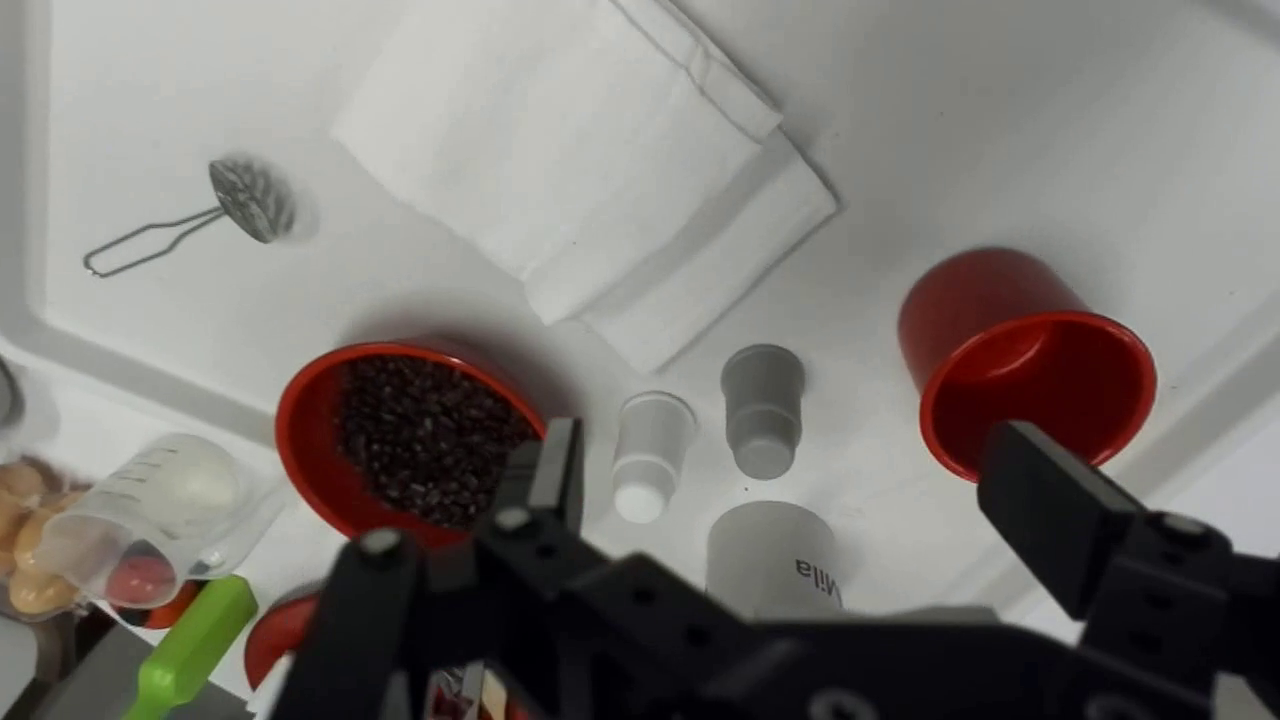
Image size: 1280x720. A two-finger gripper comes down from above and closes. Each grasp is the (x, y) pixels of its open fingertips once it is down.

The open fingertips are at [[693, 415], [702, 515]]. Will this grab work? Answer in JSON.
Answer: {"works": false, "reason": "slips"}

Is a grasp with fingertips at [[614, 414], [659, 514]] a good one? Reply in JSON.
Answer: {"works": true}

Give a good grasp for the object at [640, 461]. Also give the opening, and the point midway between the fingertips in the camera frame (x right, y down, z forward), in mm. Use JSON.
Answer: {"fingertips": [[597, 460], [699, 470]], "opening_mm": 55, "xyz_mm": [5, 56, 393]}

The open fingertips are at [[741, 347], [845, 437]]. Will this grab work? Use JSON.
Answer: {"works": false, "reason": "slips"}

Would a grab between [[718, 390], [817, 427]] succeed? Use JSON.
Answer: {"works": true}

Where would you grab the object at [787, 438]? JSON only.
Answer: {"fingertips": [[706, 415], [822, 411]]}

